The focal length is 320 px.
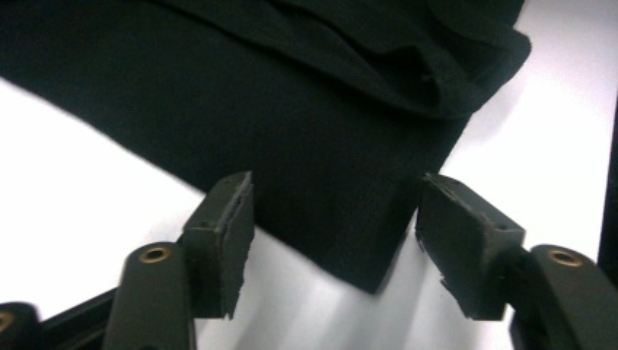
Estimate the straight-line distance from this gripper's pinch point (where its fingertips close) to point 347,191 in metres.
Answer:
0.005

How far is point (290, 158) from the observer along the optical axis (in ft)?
0.40

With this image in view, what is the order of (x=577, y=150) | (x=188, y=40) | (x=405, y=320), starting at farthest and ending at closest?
(x=188, y=40) → (x=577, y=150) → (x=405, y=320)

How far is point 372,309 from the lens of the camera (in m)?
0.10

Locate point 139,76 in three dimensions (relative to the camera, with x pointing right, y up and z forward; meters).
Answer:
(-0.075, 0.043, 0.138)

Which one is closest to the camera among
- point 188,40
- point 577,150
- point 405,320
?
point 405,320

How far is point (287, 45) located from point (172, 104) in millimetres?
57

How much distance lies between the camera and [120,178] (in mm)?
119

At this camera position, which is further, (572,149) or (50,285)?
(572,149)

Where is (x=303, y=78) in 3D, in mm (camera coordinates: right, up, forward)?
(-2, 43, 141)

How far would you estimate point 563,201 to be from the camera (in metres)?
0.12

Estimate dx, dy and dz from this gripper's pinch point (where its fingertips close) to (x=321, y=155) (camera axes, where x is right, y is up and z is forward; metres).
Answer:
(-0.005, 0.015, 0.009)

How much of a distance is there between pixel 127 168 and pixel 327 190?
7.7 centimetres

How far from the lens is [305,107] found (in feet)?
0.44

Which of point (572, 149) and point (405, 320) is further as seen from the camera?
point (572, 149)

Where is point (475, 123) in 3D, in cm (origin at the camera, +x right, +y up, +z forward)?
(7.1, 2.2, 13.4)

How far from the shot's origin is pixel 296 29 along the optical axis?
15.0 cm

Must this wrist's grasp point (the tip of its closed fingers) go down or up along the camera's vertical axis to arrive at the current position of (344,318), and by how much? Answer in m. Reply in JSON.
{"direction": "down", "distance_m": 0.037}

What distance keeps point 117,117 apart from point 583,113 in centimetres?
20.0

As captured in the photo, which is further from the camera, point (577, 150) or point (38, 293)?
point (577, 150)

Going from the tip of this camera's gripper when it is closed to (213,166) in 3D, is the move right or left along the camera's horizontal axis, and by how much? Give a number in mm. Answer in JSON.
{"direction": "left", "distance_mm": 46}

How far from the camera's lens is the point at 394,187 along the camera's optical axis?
4.57 inches

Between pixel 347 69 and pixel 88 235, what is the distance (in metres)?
0.12

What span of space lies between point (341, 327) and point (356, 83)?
92mm

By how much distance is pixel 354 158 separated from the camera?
0.12m

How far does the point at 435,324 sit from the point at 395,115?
0.07 m

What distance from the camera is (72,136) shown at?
0.416ft
